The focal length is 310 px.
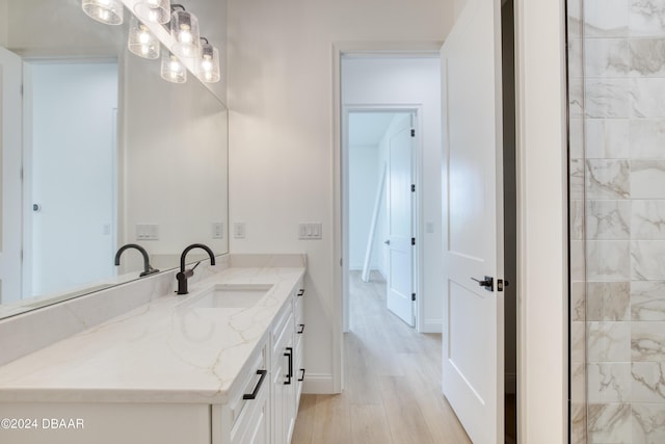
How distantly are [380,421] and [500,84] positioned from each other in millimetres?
1930

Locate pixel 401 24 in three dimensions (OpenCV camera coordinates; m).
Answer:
(0.48, -1.36, 2.16)

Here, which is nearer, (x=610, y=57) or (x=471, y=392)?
(x=610, y=57)

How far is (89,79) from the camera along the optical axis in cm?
103

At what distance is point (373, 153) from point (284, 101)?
5092 millimetres

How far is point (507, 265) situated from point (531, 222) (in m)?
0.93

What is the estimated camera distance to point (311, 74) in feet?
7.13

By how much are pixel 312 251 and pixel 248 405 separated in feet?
4.44

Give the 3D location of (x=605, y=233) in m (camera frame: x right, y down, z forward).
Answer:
(0.98, 0.04, 1.13)

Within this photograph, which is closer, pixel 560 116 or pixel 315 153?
pixel 560 116

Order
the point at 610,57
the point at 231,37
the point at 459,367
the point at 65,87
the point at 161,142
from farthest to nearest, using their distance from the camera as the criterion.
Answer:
the point at 231,37 → the point at 459,367 → the point at 161,142 → the point at 610,57 → the point at 65,87

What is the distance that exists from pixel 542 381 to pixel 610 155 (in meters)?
0.91

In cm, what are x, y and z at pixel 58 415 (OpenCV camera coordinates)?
(-57, 40, 65)

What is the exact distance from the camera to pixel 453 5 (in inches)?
84.7

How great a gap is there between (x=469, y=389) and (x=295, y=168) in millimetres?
1697

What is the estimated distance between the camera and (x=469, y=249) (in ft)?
5.57

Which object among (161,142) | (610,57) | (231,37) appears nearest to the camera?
(610,57)

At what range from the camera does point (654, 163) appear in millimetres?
1108

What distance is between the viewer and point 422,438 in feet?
5.71

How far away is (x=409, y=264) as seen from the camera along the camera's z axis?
136 inches

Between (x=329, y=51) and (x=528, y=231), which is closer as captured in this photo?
(x=528, y=231)

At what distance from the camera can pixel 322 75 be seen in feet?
7.13

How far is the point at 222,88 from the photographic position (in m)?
2.15
